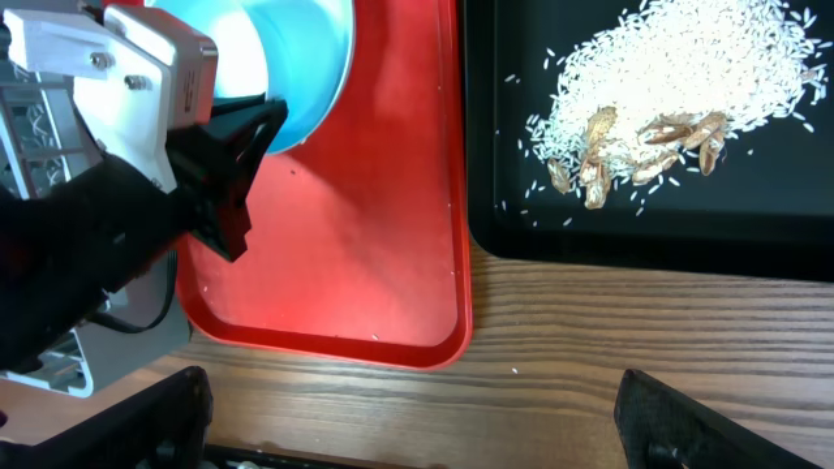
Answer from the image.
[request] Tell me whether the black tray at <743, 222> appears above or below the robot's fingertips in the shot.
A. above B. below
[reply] A
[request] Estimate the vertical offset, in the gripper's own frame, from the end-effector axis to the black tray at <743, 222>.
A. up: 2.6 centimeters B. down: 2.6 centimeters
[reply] B
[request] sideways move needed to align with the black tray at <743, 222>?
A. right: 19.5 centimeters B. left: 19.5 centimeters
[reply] A
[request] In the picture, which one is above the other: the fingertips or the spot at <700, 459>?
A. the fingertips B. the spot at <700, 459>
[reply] A
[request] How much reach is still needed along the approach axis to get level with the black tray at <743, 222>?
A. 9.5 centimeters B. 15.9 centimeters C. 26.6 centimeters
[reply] B
